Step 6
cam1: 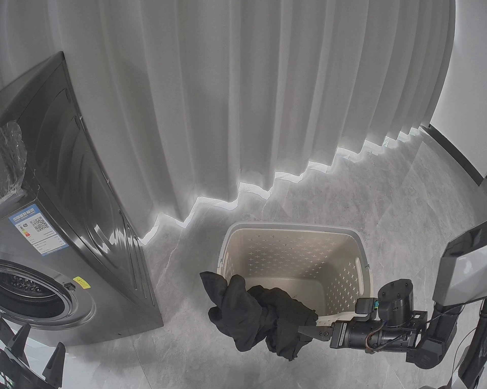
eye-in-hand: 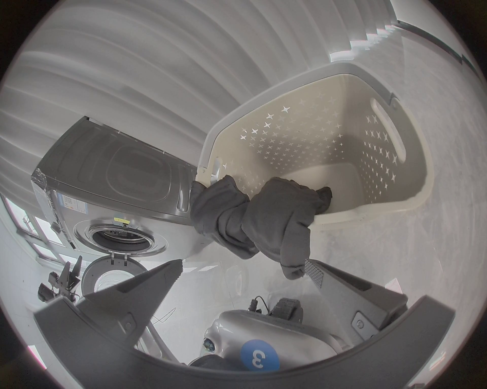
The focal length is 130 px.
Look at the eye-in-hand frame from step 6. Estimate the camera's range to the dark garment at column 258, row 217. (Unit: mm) 176 mm
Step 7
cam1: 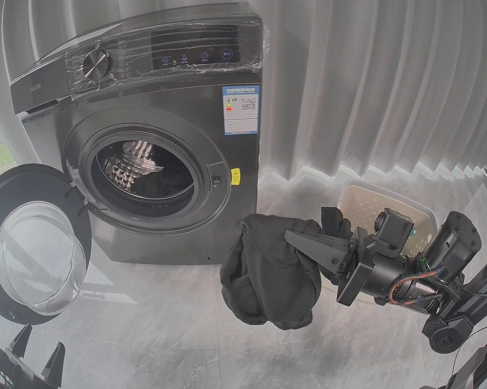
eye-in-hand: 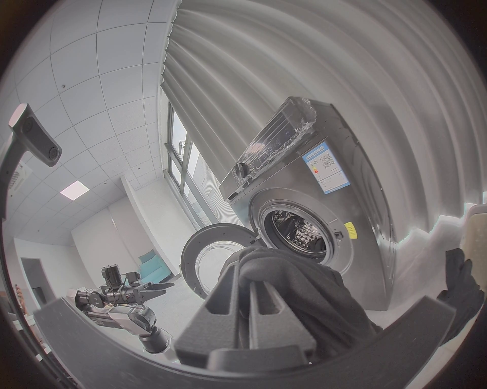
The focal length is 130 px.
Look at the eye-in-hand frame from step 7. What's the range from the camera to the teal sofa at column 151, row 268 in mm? 2784 mm
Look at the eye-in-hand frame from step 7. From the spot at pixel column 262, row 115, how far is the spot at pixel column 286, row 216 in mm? 689 mm
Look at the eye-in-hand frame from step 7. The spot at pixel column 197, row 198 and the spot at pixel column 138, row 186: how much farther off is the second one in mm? 530 mm
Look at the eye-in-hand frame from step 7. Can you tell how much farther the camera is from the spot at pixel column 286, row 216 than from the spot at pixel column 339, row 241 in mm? 522 mm
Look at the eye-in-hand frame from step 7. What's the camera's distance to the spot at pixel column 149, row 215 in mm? 3319 mm
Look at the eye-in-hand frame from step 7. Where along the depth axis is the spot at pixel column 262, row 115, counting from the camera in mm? 788 mm
